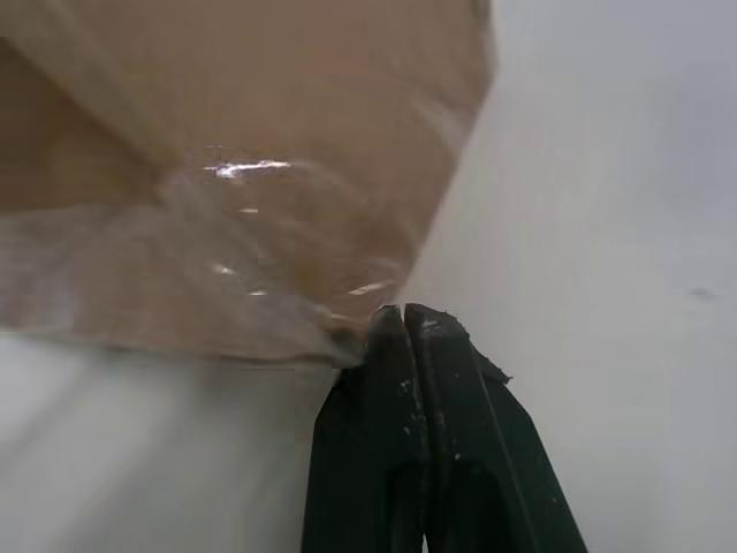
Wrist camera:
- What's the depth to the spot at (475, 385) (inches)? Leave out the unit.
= 2.7
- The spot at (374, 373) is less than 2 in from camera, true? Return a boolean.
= False
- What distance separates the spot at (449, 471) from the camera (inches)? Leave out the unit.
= 2.3
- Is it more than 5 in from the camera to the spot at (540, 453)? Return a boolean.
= False
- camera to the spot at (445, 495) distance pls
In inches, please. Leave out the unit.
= 2.4
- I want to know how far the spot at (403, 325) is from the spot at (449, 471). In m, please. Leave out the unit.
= 0.030
